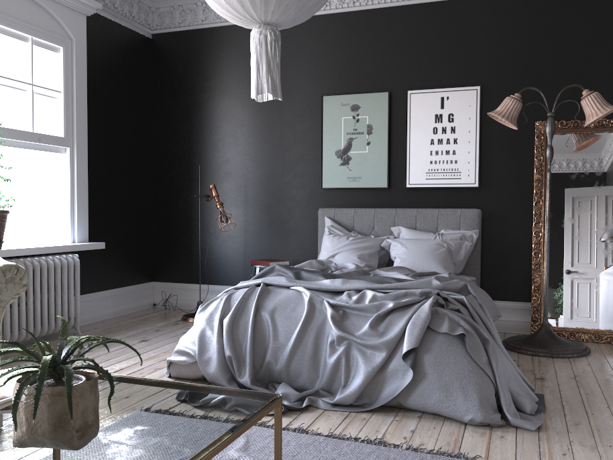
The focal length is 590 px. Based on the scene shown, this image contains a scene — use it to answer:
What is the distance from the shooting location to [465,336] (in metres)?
3.76

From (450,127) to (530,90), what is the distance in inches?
34.2

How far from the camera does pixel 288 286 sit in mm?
4512

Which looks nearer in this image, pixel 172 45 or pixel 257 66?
pixel 257 66

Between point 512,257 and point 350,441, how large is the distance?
368cm

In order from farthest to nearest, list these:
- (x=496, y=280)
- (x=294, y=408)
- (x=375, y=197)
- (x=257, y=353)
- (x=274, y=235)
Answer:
(x=274, y=235), (x=375, y=197), (x=496, y=280), (x=257, y=353), (x=294, y=408)

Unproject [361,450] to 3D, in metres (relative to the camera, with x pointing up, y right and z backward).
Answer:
(-1.16, 0.29, -3.11)

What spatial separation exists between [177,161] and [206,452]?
6.22 metres

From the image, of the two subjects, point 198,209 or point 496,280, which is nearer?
point 496,280

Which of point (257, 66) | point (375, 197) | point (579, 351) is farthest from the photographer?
point (375, 197)

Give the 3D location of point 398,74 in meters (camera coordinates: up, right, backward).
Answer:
(1.71, 1.01, -6.60)

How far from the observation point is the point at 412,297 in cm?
408

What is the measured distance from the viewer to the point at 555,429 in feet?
11.4

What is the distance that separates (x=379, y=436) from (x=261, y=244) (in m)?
4.11

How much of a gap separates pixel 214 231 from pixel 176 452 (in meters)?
5.82

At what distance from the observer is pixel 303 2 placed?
3030 mm

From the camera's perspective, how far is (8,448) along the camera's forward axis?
1.71 m

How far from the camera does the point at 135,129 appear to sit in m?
7.37

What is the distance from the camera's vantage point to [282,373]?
4.01m

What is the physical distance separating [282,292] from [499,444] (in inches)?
73.4

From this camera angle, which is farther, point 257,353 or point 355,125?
point 355,125

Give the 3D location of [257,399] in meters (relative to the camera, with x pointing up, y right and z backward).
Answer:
(-0.62, -0.18, -2.18)

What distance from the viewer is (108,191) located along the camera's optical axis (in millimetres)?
6885
